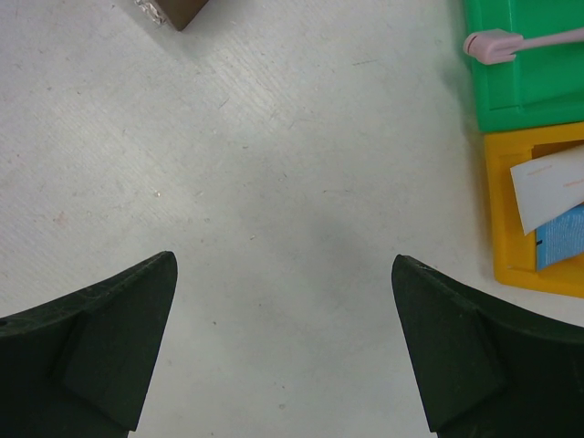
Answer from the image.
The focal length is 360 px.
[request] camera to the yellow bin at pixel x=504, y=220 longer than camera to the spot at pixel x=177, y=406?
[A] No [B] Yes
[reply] A
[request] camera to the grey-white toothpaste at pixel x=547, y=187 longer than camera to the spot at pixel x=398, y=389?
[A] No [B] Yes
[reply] A
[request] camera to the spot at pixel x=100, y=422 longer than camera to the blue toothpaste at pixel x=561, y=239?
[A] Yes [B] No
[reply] B
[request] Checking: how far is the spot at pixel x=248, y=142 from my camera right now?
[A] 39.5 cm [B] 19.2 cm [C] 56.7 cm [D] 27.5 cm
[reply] D
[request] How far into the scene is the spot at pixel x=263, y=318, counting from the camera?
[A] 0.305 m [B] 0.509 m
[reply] A
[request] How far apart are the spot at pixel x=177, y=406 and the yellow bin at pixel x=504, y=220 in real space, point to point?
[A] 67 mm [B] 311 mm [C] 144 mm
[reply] B
